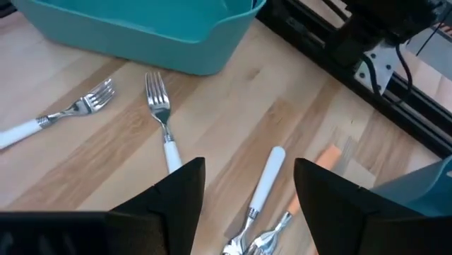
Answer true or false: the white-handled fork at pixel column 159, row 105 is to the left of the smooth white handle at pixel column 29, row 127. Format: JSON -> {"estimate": "false"}
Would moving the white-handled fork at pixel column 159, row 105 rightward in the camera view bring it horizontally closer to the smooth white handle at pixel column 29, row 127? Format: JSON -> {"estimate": "no"}
